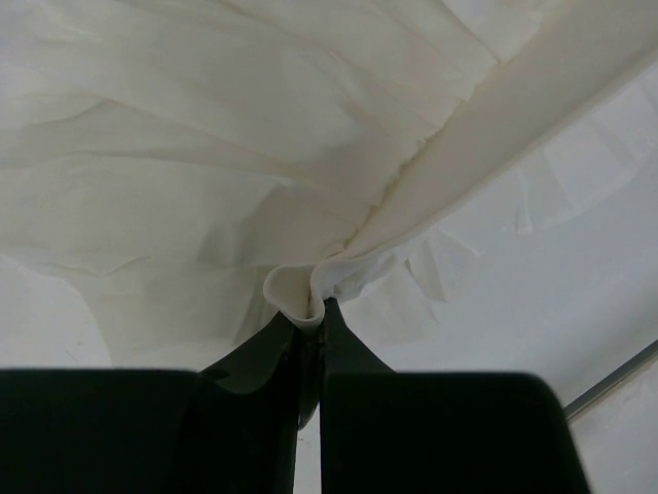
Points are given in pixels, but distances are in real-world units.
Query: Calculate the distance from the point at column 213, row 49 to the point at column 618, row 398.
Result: about 16.0 inches
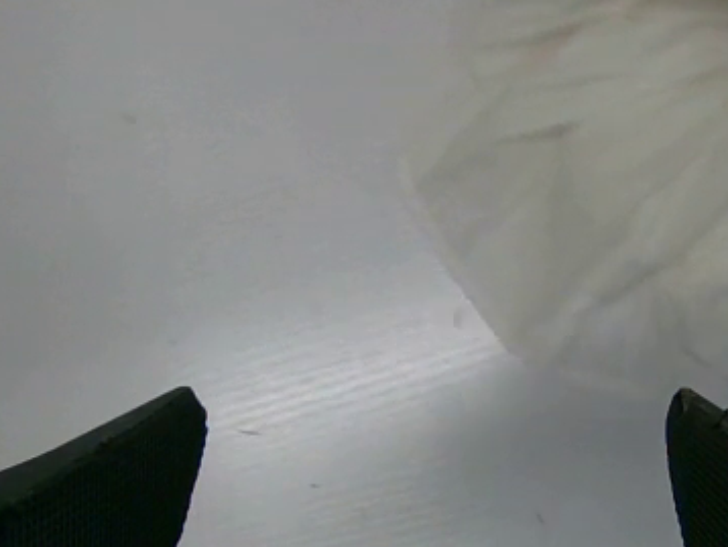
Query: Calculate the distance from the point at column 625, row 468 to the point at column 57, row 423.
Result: about 10.9 inches
